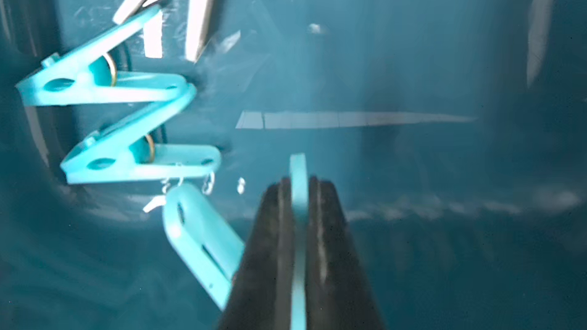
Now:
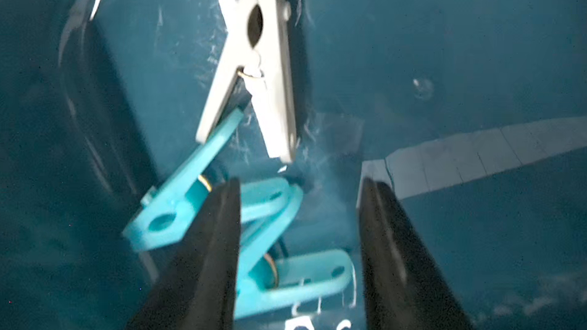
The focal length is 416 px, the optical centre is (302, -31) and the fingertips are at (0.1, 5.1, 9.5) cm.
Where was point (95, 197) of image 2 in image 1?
out of view
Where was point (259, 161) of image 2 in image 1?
[164, 57]
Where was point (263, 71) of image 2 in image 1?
out of view
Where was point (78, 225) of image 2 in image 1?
out of view
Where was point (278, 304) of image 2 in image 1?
[147, 177]
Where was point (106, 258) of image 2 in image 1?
out of view
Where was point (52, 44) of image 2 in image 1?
out of view
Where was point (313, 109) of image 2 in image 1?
[225, 25]
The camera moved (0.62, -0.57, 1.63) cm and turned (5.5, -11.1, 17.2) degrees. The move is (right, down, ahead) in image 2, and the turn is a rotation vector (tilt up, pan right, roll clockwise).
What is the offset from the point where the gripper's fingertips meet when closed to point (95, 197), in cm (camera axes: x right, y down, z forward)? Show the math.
Match in image 1: out of view, so can't triangulate
Depth ≈ 13.7 cm
Right of the camera ≈ -6.8 cm
Down from the camera ≈ 7.0 cm
From the fingertips = (right, down, depth) - fingertips = (-6.8, 7.0, 13.7) - (0.1, 5.1, 9.5) = (-6.9, 1.9, 4.2) cm
Between the fingers? no
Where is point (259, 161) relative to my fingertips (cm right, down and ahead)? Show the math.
Match in image 1: (164, 57)
Lens distortion: small, but non-square pixels can throw off triangulation
Depth ≈ 13.4 cm
Right of the camera ≈ -1.4 cm
Down from the camera ≈ 5.8 cm
From the fingertips = (right, down, depth) - fingertips = (-1.4, 5.8, 13.4) - (0.1, 5.1, 9.5) = (-1.5, 0.7, 3.9) cm
Between the fingers? no
